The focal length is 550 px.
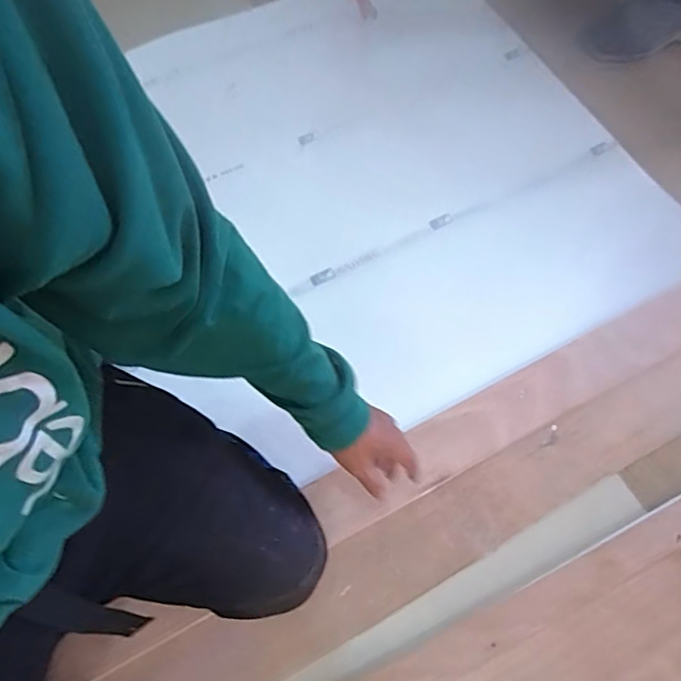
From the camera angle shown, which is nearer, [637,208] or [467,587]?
[467,587]

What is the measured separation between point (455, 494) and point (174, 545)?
357 millimetres

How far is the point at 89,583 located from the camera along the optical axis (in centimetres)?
46.8

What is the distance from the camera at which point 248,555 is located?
509mm

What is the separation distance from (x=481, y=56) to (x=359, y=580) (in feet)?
3.097

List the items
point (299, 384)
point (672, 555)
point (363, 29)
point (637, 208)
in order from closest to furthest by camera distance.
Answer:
1. point (299, 384)
2. point (672, 555)
3. point (637, 208)
4. point (363, 29)

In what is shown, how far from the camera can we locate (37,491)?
0.356 metres

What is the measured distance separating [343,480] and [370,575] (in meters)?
0.123

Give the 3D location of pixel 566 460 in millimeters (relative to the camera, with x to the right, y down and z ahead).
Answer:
(303, 162, 702)

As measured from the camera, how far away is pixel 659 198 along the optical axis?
0.901m

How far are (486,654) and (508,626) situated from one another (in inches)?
1.60

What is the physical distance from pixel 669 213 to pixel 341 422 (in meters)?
0.695

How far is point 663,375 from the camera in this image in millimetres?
724

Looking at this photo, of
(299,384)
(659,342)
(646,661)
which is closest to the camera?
(299,384)

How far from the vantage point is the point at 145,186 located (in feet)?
0.907

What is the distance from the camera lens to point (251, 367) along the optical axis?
1.514 feet

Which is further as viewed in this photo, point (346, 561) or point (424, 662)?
point (346, 561)

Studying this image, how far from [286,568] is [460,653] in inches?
9.60

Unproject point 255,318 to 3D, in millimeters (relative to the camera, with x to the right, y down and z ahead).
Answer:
(-62, -13, 424)

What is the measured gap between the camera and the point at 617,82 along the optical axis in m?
1.030

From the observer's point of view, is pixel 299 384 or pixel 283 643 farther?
pixel 283 643

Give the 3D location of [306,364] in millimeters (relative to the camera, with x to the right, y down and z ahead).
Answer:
(-28, 24, 478)

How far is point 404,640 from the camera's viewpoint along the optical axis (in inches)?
23.55
